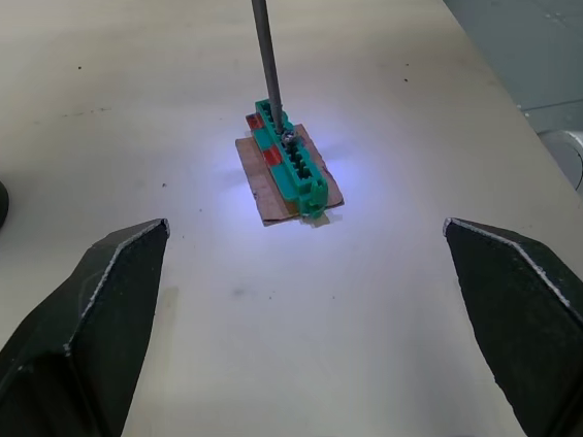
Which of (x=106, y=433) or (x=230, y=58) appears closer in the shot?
(x=106, y=433)

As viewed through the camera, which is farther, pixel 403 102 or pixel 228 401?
pixel 403 102

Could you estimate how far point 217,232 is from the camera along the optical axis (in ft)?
0.44

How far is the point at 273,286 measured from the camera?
0.12m

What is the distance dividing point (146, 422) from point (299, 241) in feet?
0.21

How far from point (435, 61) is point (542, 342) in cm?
14.6

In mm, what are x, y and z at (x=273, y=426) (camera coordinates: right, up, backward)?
(-4, -50, -99)

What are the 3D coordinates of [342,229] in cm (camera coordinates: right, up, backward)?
(1.6, -0.3, -13.2)

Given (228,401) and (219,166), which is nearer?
(228,401)

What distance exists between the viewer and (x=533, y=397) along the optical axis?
0.07 metres

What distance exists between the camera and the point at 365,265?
0.404 feet

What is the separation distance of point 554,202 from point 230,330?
110 millimetres

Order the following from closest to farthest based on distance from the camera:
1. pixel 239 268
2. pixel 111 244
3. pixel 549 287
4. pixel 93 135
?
pixel 549 287 → pixel 111 244 → pixel 239 268 → pixel 93 135

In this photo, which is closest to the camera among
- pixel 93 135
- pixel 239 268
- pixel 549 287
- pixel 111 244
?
pixel 549 287

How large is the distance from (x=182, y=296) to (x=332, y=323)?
0.04 m

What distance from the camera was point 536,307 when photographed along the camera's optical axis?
0.230 feet

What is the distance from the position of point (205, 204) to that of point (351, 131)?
6.3 cm

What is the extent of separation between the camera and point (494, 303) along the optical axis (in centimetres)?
8.2

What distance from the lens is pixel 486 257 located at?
85 millimetres

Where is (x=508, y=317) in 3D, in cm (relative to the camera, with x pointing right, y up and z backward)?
(4.1, -1.9, -7.7)

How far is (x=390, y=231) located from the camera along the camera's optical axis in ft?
0.42

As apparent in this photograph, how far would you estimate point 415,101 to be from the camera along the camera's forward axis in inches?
6.52

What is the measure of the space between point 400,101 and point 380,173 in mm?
41
